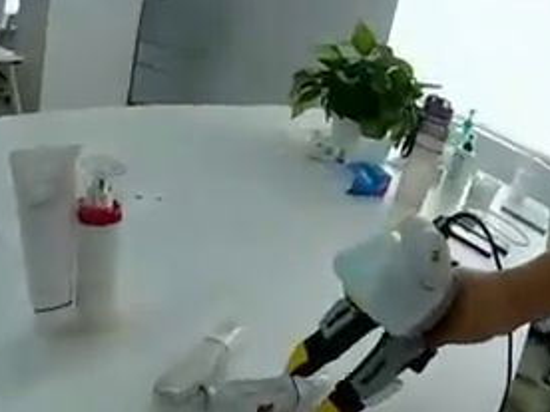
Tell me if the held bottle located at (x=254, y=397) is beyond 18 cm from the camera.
Yep.
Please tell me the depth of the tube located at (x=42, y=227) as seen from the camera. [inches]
Roughly 12.2 in.
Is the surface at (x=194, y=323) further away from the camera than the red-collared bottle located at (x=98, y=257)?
Yep.
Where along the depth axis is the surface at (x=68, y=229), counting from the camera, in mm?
Roughly 331 mm.
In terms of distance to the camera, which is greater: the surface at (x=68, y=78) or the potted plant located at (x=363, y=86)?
The surface at (x=68, y=78).
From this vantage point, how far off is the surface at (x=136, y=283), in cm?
Roughly 46.1 cm.
